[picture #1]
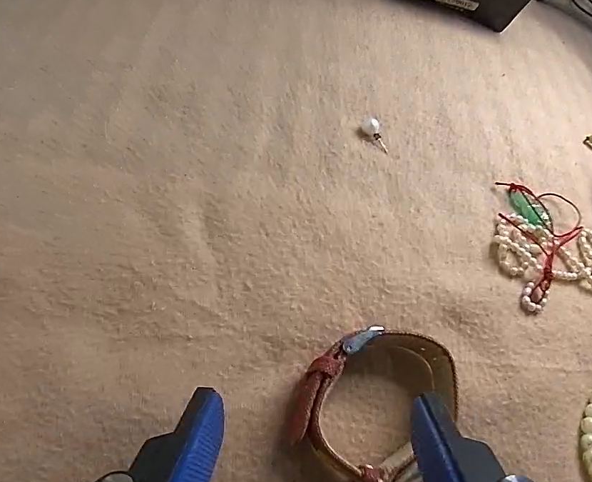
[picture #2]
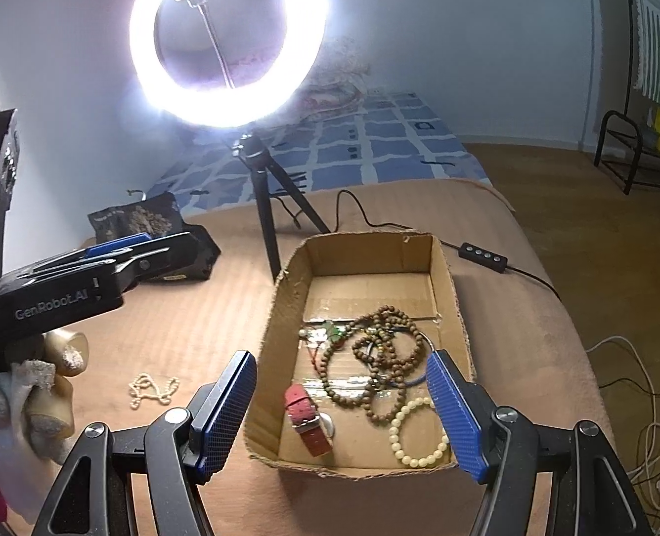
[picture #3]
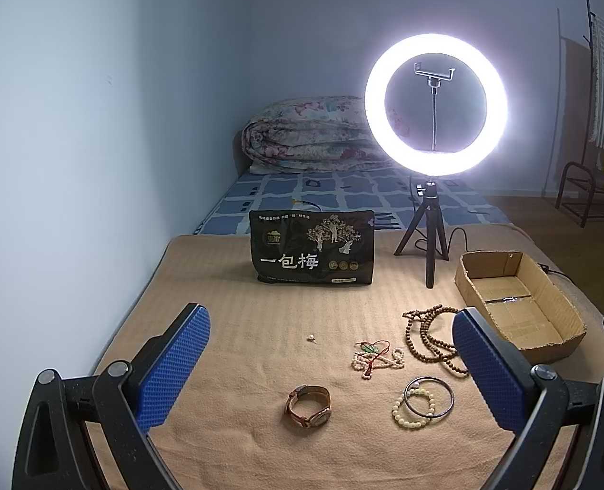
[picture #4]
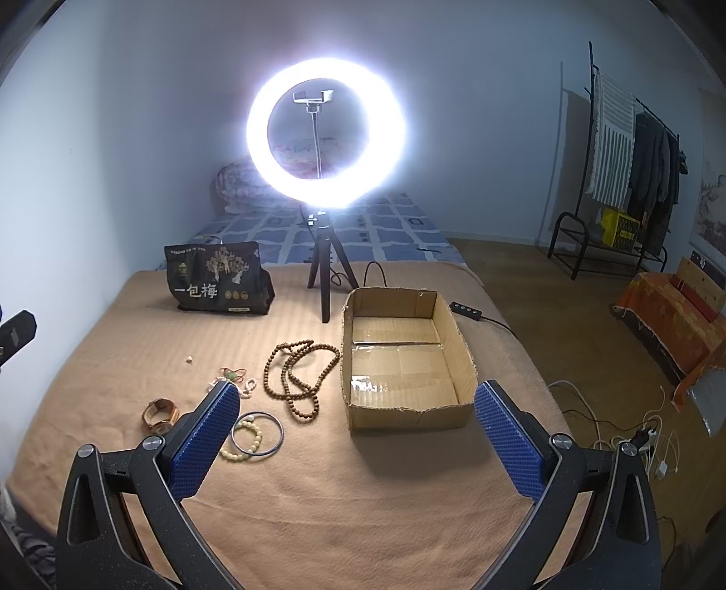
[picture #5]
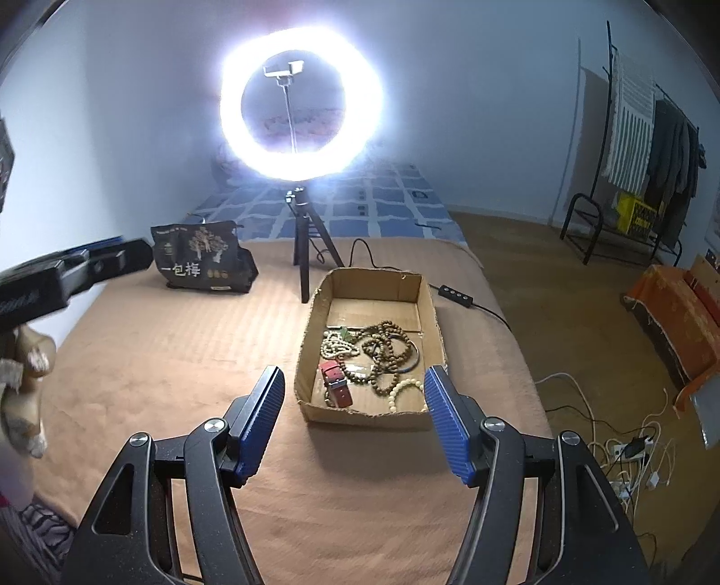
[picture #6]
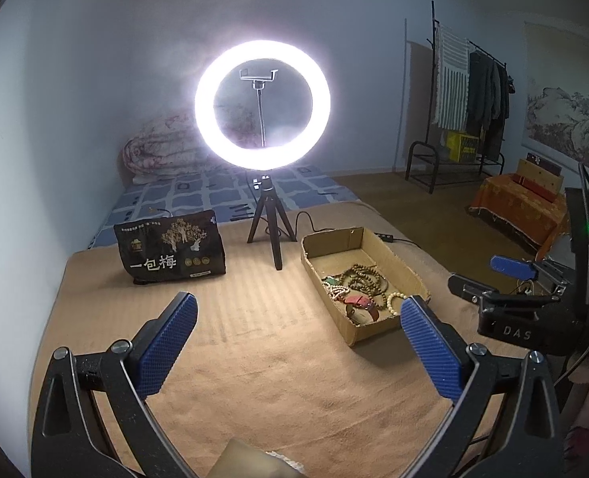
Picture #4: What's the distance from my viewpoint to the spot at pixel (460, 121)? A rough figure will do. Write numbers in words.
one hundred forty centimetres
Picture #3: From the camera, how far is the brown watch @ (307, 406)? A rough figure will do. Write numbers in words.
thirty-five centimetres
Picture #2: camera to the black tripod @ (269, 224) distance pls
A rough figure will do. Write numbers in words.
thirty-nine centimetres
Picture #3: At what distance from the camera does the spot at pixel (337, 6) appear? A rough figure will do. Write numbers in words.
one hundred twenty-five centimetres
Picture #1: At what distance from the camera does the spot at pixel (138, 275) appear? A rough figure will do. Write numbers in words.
sixteen centimetres
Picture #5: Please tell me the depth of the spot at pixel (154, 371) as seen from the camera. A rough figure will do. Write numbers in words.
thirty-six centimetres
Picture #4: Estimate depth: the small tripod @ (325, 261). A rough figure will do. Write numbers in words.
fifty-two centimetres
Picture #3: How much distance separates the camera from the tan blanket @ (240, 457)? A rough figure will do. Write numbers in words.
twenty-eight centimetres
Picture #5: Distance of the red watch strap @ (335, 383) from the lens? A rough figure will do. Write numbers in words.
thirty centimetres
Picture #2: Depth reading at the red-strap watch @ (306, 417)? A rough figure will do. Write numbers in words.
twenty-one centimetres
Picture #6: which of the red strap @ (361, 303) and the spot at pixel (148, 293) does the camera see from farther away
the spot at pixel (148, 293)
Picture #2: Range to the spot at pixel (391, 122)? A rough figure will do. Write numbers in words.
ninety-two centimetres
